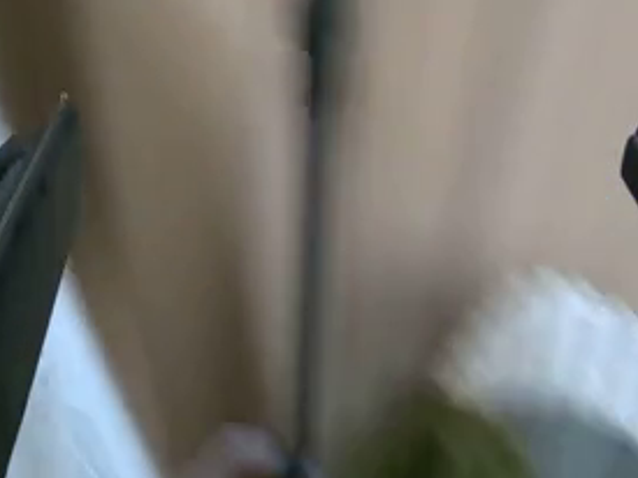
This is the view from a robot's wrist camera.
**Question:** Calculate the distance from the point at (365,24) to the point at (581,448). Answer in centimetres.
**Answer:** 54.3 centimetres

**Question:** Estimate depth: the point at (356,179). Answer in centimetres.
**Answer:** 78.5 centimetres

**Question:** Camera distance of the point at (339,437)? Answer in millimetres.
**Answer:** 1148 millimetres

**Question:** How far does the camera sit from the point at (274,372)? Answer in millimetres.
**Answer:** 1023 millimetres

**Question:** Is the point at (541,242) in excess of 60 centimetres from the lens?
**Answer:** yep

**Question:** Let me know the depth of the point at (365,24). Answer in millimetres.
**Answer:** 656 millimetres

